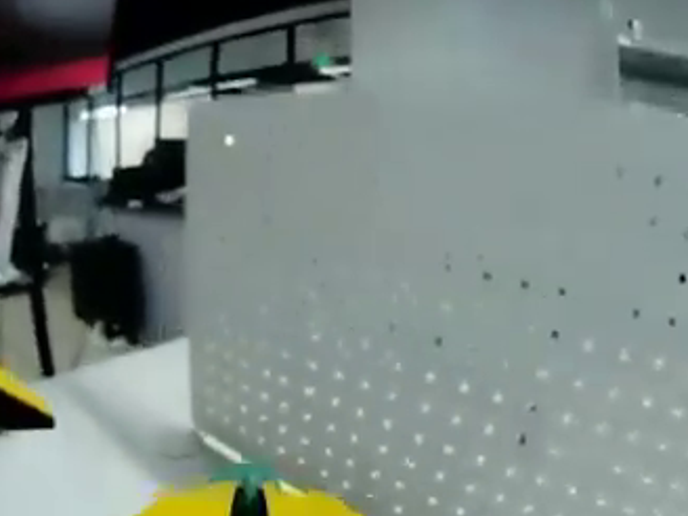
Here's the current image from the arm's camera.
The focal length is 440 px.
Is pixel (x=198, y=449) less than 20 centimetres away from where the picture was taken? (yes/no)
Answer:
No.
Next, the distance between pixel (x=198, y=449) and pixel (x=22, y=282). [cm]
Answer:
I get 49.0 centimetres.
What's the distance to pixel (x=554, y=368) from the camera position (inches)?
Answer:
10.0 inches, roughly.
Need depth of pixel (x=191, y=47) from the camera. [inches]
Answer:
173.0 inches or so.
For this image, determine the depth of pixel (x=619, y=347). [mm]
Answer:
Looks like 229 millimetres.
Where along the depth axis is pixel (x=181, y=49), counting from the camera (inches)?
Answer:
Looks like 175.6 inches.
